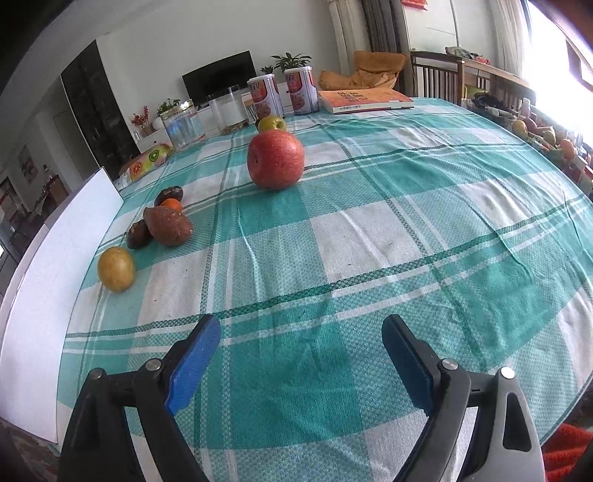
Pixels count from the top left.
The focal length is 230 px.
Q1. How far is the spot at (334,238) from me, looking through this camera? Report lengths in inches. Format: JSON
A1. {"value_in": 7.3}

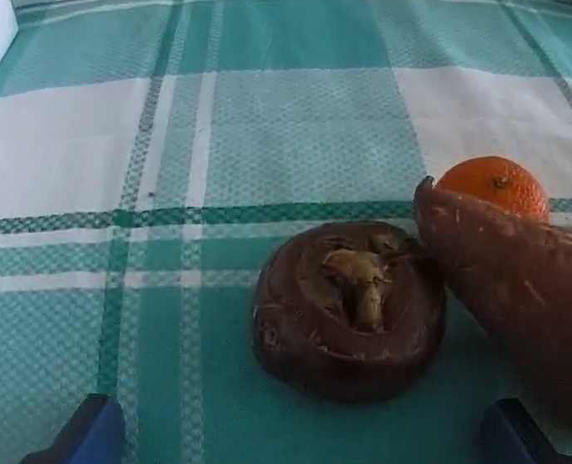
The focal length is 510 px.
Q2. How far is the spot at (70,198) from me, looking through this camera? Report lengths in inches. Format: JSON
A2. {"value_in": 6.3}

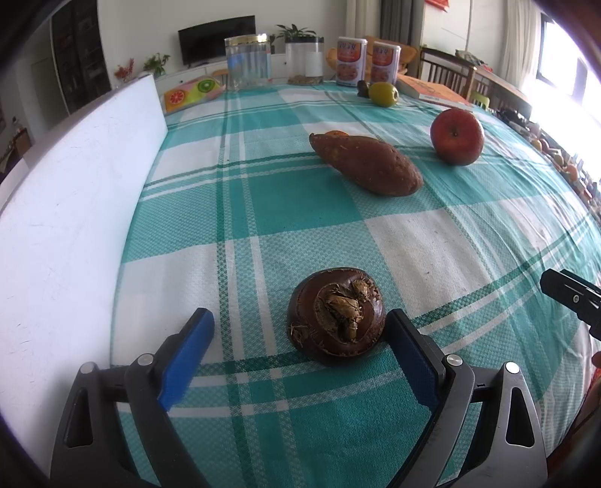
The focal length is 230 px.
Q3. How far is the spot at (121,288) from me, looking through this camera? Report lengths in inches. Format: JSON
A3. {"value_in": 4.8}

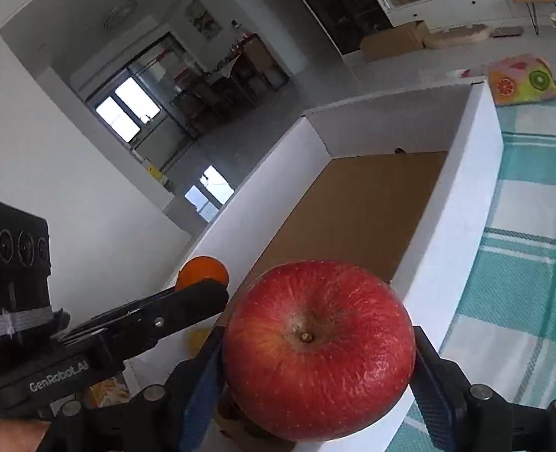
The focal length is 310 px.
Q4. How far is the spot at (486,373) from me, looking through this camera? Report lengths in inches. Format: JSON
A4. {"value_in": 6.7}

